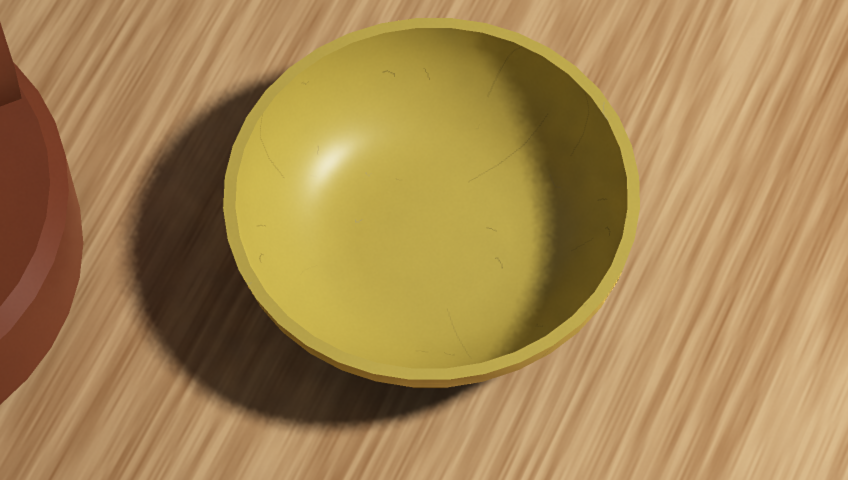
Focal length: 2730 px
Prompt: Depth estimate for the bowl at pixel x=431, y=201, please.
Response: Roughly 695mm

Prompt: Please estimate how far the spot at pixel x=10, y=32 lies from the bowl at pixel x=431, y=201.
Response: Roughly 125mm

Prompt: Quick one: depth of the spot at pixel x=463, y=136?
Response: Roughly 702mm

